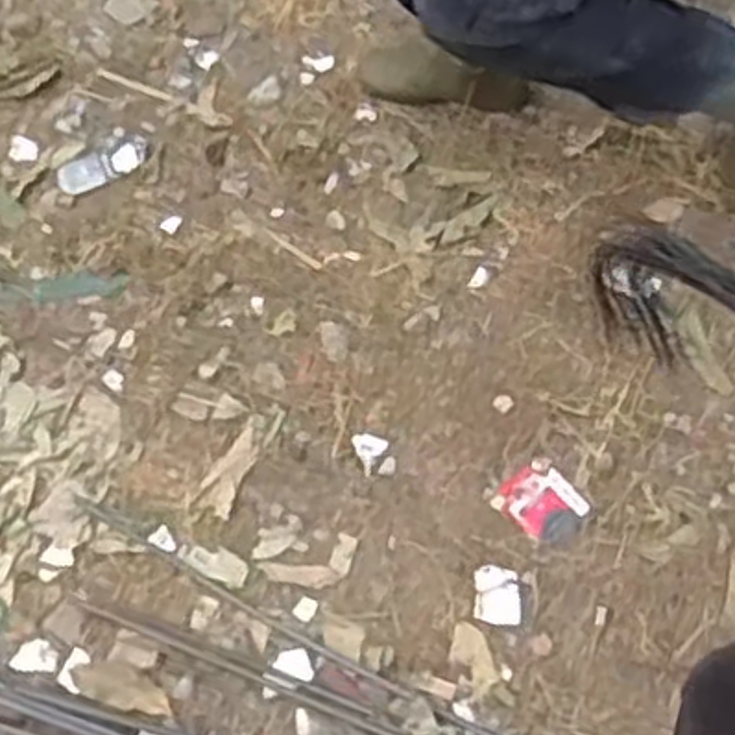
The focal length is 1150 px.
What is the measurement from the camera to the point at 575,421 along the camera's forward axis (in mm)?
1666

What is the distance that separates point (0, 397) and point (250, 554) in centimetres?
47.9

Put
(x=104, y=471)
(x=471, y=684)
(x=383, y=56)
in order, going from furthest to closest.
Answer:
(x=383, y=56)
(x=104, y=471)
(x=471, y=684)

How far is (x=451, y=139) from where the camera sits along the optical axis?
1915 mm

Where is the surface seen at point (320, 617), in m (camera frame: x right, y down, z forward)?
(-0.063, 0.342, 1.601)

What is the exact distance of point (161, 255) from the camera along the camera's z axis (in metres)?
1.904

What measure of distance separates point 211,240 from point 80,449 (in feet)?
1.301

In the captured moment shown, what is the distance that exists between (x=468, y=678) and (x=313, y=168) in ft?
2.882

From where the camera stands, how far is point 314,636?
1.587m

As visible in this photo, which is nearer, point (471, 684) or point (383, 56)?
point (471, 684)

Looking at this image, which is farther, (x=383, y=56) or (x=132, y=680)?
(x=383, y=56)

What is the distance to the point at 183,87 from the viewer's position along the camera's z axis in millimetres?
2061

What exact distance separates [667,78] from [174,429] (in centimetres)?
88.0

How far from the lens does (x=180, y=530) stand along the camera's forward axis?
1.694m

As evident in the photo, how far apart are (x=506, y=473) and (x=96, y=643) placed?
61.2 cm

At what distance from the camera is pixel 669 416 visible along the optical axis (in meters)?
1.667

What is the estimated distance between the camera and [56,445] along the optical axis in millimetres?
1773

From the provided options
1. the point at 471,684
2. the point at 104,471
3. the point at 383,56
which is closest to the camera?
the point at 471,684

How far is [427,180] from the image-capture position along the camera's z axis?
74.62 inches

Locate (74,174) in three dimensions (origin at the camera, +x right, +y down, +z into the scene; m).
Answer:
(-0.498, -0.330, 2.005)

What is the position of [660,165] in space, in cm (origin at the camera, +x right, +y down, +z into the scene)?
(47.7, -33.0, 184.6)

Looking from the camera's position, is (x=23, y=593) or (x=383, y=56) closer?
(x=23, y=593)

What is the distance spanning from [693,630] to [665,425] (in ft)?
0.980
